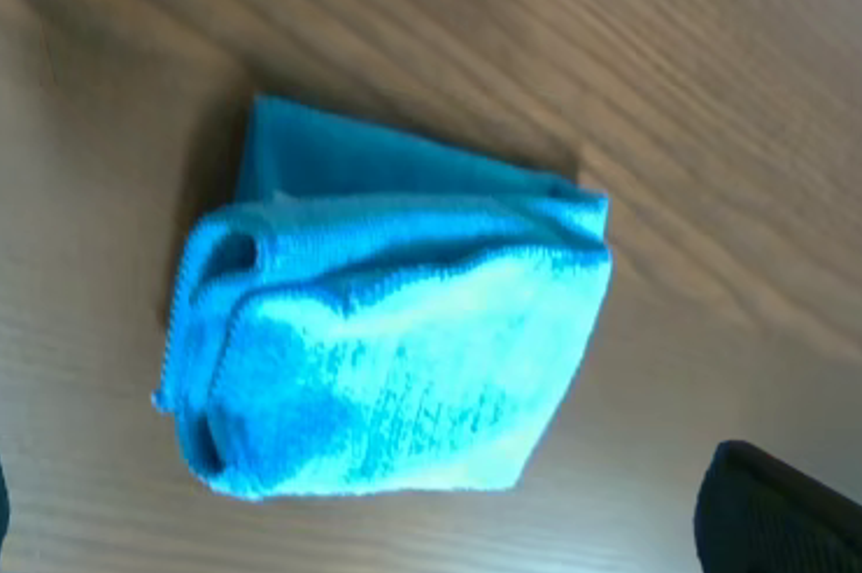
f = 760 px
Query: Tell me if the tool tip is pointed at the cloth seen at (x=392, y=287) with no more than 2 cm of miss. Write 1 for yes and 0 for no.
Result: 0
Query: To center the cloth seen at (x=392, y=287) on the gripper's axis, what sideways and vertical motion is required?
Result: 1.4 cm right, 4.0 cm down
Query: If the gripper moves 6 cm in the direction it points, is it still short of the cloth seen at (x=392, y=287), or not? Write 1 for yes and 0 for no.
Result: 1
